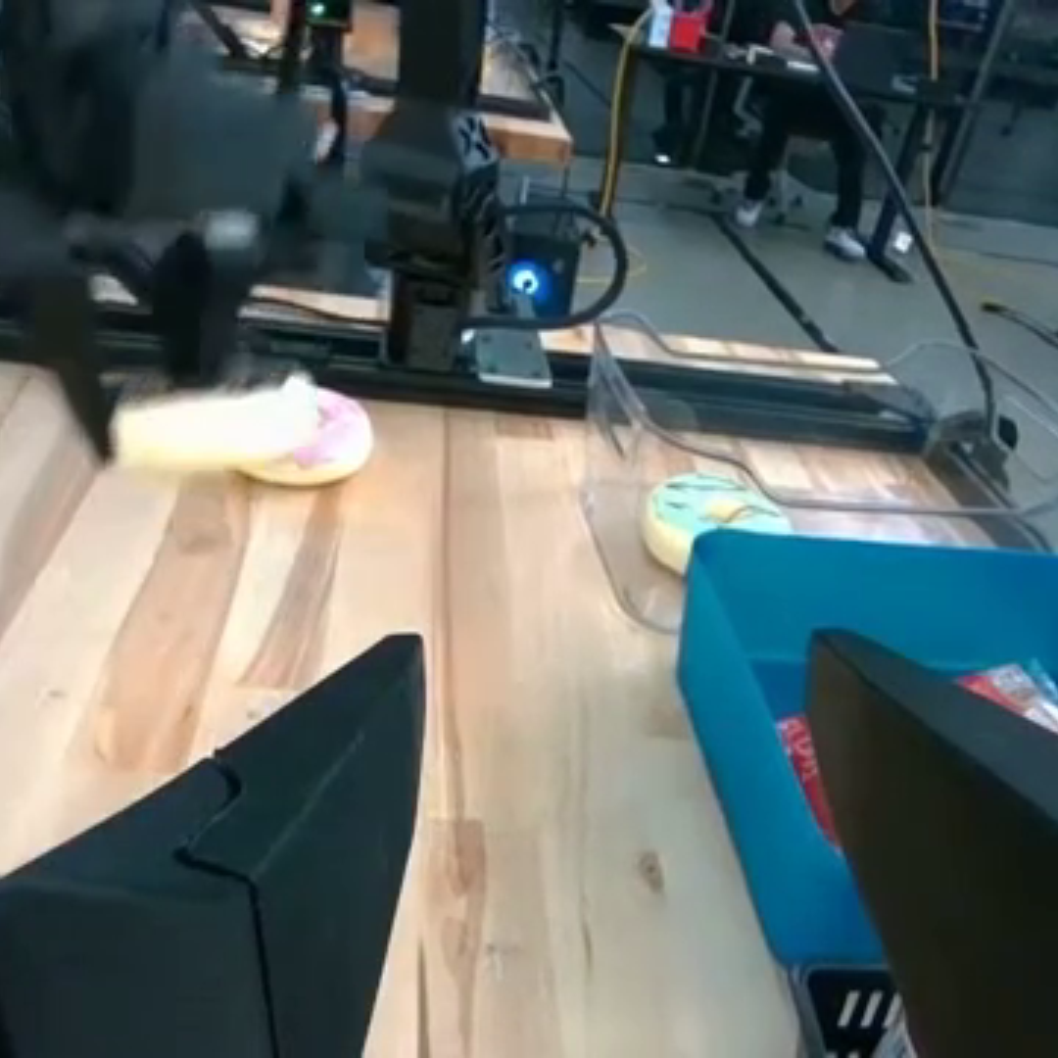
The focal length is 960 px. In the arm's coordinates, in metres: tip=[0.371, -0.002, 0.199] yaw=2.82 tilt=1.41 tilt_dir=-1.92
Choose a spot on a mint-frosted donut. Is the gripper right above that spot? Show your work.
Mint-frosted donut: pixel (700, 501)
Where the gripper would land: below the image
Error right in the image ≈ 0.094 m
Error up in the image ≈ 0.374 m
Image right, in the arm's axes = (cos(yaw), sin(yaw)) = (cos(2.82), sin(2.82)) = (-0.949, 0.316)
Image up, in the arm's axes = (-sin(yaw), cos(yaw)) = (-0.316, -0.949)
Move = error right × image right + error up × image up = 0.094 × (-0.949, 0.316) + 0.374 × (-0.316, -0.949) = (-0.207, -0.325) m
Target = tip + move = (0.371, -0.002) + (-0.207, -0.325) = (0.164, -0.327) m
Length of the move = √((-0.207)² + (-0.325)²) = 0.385 m
Lined up (within 0.02 m)? 0.385 ≥ 0.02, so no
